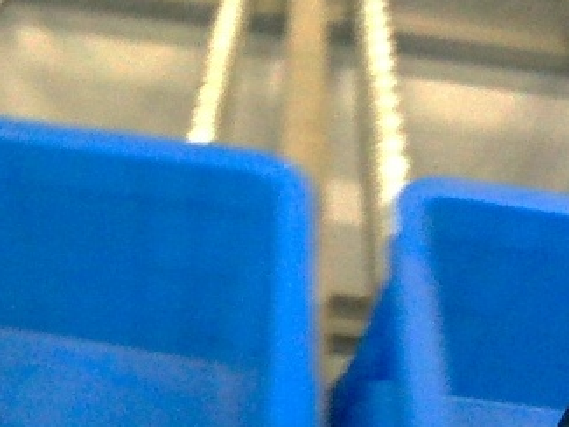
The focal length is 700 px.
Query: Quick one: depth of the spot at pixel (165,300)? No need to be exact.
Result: Somewhere near 40cm.
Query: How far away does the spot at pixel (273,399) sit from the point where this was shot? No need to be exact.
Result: Around 24cm.
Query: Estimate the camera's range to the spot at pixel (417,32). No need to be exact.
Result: I'd say 93cm.
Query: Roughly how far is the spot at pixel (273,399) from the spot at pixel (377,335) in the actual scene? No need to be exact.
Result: The distance is about 10cm.
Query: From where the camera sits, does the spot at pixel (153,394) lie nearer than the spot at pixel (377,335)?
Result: Nope.
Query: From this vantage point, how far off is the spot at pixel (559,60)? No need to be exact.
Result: Roughly 95cm.
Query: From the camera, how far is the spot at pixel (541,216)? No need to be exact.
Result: 34cm from the camera.
